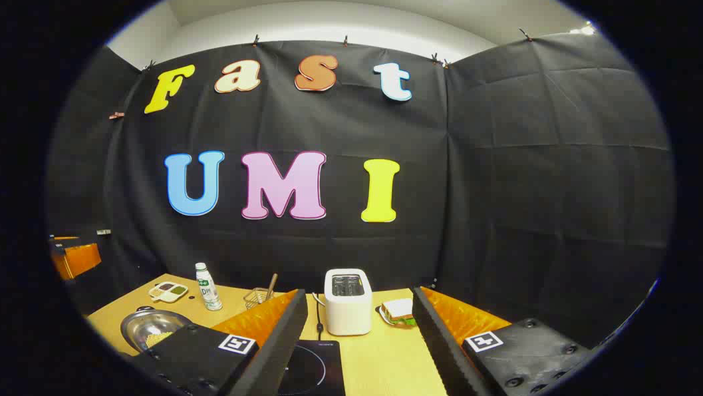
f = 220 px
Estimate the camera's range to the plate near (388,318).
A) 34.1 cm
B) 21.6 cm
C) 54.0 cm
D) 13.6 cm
C
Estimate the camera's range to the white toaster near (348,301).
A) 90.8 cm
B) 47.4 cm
B
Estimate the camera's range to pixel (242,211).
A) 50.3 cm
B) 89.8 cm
B
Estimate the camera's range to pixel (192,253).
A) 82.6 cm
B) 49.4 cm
A
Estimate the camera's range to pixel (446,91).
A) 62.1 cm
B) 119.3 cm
B
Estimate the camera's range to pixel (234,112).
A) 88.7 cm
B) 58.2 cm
A
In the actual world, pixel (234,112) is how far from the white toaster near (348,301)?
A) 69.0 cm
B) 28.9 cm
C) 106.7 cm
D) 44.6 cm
C
